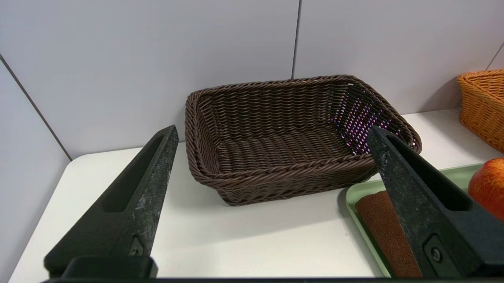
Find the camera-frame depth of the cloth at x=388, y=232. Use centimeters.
29.0 cm
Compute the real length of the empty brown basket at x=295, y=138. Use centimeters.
29.8 cm
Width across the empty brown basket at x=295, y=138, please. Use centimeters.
19.0 cm
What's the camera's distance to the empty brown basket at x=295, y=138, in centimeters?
46.6 cm
